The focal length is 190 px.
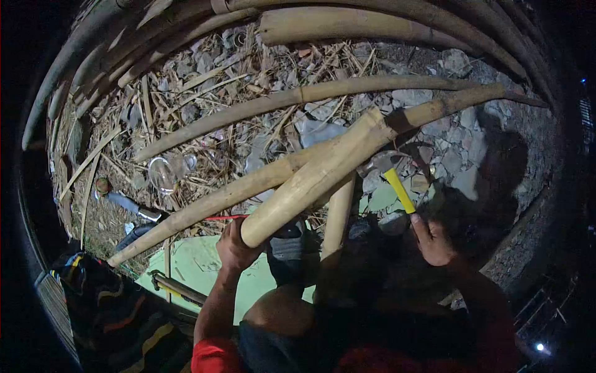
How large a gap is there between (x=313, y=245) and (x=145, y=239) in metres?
0.639

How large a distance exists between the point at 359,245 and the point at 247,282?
38.1cm

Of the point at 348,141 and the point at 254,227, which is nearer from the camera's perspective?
the point at 348,141

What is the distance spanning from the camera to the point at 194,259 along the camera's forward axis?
0.541m

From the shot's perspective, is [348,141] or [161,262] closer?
[348,141]

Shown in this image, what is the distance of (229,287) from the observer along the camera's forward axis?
367mm

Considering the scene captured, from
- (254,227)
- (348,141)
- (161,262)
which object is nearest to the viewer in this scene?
(348,141)

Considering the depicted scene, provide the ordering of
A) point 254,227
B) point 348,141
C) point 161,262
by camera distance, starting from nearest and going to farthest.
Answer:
point 348,141
point 254,227
point 161,262

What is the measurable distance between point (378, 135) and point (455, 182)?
0.395m

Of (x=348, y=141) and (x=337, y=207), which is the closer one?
(x=348, y=141)

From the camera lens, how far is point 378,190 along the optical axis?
20.35 inches

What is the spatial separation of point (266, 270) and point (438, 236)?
48.4 centimetres

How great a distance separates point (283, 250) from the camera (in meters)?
0.483

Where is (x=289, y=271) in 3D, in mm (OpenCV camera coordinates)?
(-63, 259, 528)

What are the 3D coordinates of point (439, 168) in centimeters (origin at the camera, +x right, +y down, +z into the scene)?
(37.7, -4.7, 46.5)

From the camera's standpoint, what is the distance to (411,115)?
367mm

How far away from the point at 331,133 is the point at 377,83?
162mm

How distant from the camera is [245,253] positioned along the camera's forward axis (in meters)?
0.418

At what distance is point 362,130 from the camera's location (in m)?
0.311

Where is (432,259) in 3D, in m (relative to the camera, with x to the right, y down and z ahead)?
(0.224, 0.136, 0.278)

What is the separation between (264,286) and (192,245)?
0.907ft

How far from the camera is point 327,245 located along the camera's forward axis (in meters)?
0.487

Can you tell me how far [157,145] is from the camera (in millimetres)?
383
